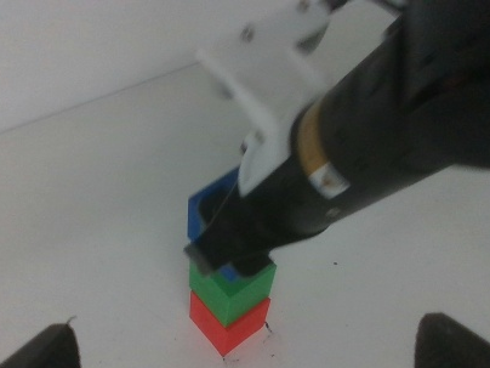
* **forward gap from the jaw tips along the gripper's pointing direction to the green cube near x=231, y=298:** 26.5 cm
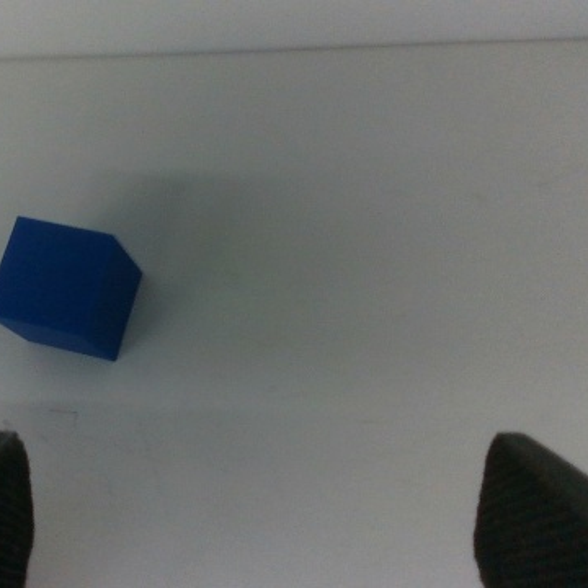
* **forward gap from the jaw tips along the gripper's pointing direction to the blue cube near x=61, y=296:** 21.0 cm
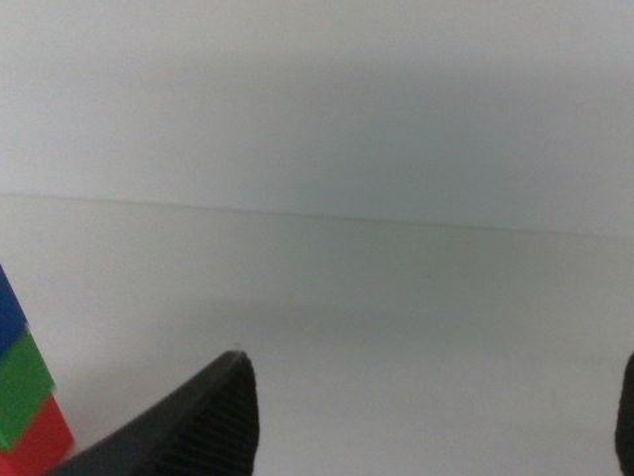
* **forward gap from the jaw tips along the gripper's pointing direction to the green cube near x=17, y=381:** 18.9 cm
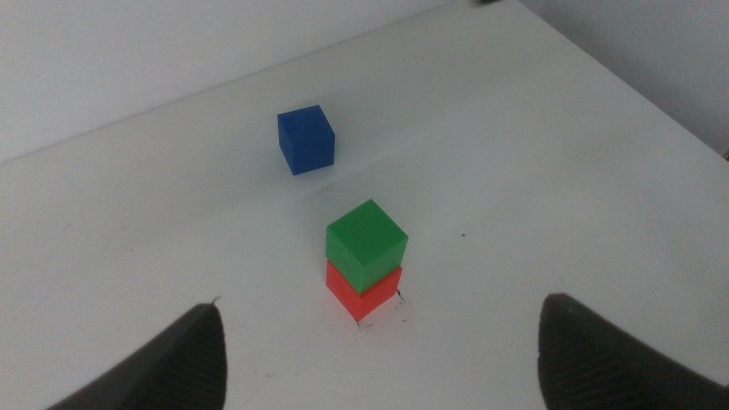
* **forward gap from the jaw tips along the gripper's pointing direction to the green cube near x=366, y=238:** 28.5 cm
